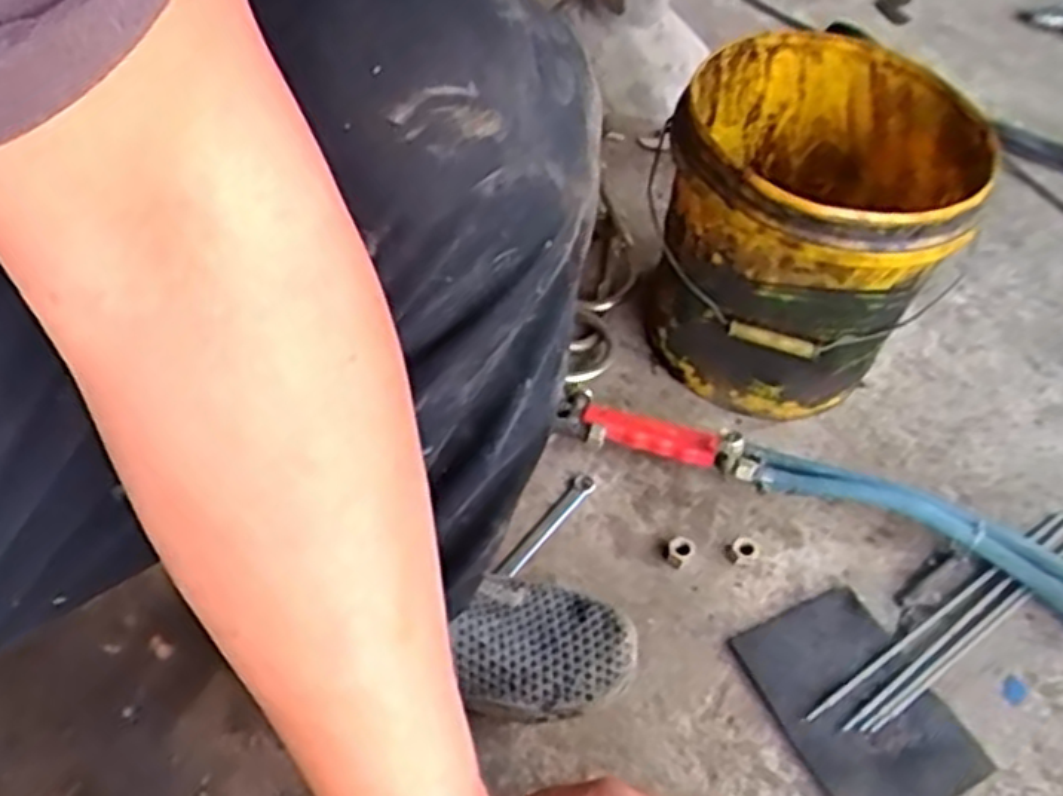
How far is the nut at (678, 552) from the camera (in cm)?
78.6
